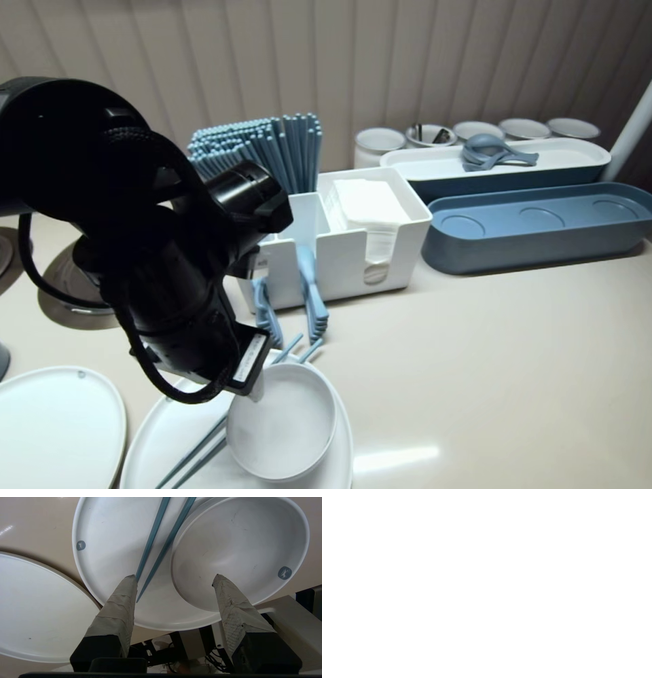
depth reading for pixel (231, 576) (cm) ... 20
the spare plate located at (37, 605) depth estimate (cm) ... 25
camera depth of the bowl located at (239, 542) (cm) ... 19
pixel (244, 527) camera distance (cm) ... 17
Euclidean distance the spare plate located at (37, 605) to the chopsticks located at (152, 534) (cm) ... 21
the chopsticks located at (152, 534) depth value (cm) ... 19
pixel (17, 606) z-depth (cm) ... 25
